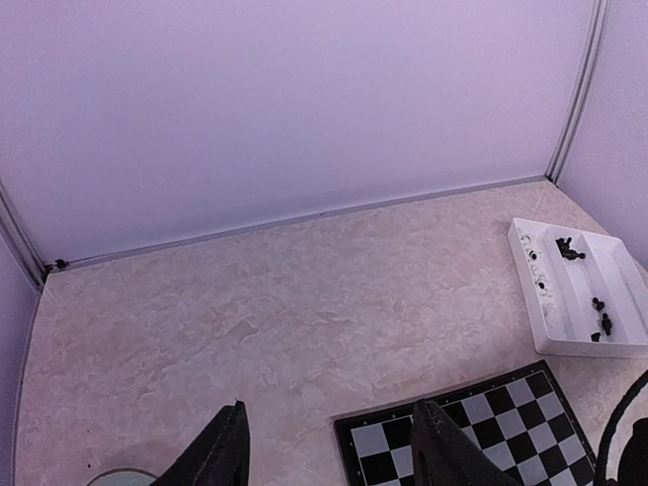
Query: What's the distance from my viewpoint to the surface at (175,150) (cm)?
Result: 49.4 cm
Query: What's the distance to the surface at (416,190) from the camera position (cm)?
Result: 71.3 cm
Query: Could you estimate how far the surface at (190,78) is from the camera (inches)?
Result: 17.0 in
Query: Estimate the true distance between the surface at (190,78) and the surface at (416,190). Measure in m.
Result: 0.481 m
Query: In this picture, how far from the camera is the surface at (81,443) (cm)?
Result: 30.1 cm
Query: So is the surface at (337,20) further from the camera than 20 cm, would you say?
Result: Yes
